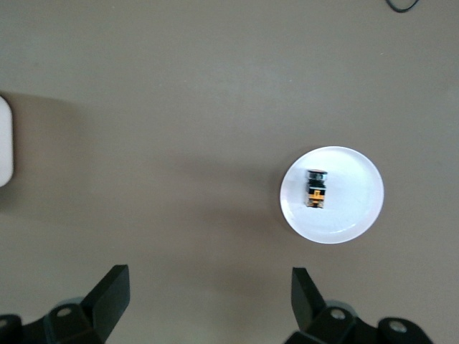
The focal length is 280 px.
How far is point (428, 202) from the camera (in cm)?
50.6
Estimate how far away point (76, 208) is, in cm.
58.0
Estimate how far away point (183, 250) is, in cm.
57.3
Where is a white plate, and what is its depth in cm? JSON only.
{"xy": [354, 193], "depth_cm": 51.4}
